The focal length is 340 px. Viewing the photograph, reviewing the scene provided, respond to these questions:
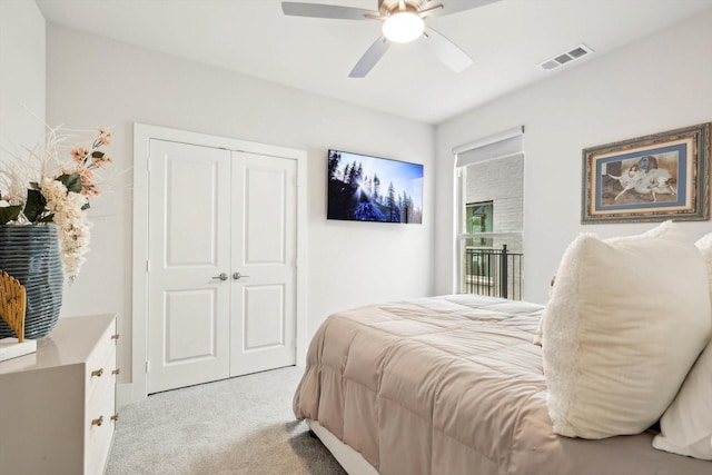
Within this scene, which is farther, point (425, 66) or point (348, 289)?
point (348, 289)

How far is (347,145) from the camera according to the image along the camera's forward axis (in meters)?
3.84

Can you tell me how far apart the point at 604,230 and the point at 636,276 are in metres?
2.45

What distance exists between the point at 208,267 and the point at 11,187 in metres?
1.85

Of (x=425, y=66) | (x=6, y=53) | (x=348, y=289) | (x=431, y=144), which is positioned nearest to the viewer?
(x=6, y=53)

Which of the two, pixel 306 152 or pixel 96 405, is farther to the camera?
pixel 306 152

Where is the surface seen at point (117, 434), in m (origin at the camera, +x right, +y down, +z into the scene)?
(-1.54, 1.27, 2.21)

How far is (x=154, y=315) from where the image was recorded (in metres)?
2.82

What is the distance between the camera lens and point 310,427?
2.12 metres

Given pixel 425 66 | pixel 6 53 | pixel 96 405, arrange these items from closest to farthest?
pixel 96 405 < pixel 6 53 < pixel 425 66

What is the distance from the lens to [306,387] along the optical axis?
6.84ft

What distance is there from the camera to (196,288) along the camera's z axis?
299 cm

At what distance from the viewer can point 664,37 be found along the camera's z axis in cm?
249

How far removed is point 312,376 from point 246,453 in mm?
560

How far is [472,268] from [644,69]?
2467mm

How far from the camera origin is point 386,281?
4.14 meters

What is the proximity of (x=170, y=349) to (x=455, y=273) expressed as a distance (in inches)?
125

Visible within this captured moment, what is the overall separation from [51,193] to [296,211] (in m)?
2.30

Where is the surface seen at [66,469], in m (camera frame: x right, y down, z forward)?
(-0.89, 0.71, 1.05)

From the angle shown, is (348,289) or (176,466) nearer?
(176,466)

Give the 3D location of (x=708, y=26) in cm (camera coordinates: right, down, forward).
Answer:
(236, -142, 229)

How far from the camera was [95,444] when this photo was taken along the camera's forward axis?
4.18ft

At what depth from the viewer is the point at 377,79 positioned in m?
3.30
